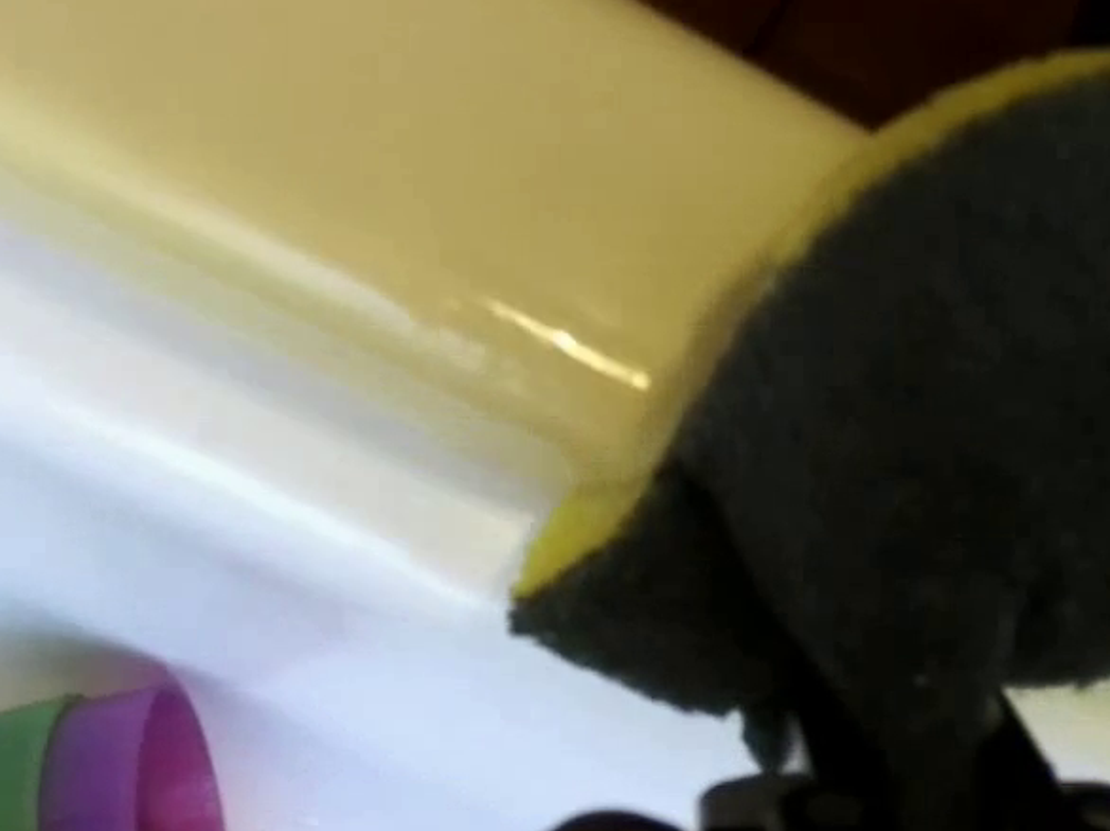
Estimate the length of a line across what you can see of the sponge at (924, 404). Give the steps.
Physical span ~ 6.3 cm
Edge pixels: (912, 778), (934, 101)
Span in the image = sqrt((934 - 912)**2 + (778 - 101)**2) = 677 px
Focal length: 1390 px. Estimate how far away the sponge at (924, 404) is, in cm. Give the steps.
Distance = focal length * physical span / span in the image = 1390 * 6.3 / 677 = 12.9 cm
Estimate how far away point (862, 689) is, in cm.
13.6
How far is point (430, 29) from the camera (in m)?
0.162
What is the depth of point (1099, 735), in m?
0.181
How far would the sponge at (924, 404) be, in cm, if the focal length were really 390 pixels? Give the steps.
Distance = focal length * physical span / span in the image = 390 * 6.3 / 677 = 3.6 cm
